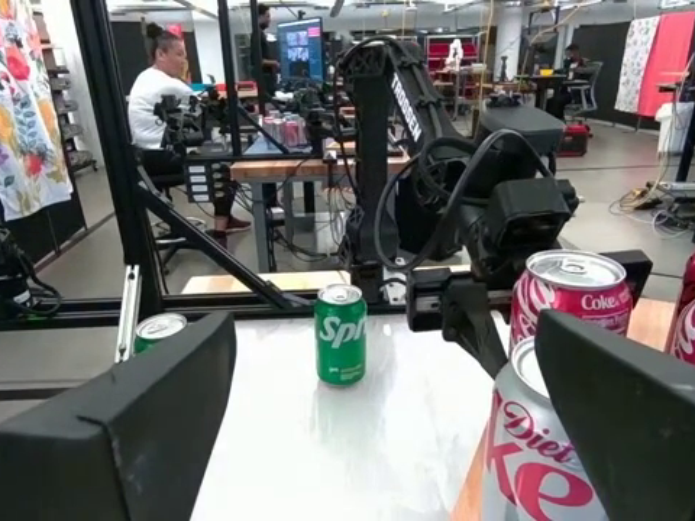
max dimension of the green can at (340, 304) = 13.7 cm.
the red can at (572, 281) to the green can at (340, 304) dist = 33.6 cm.
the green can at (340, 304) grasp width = 6.1 cm.
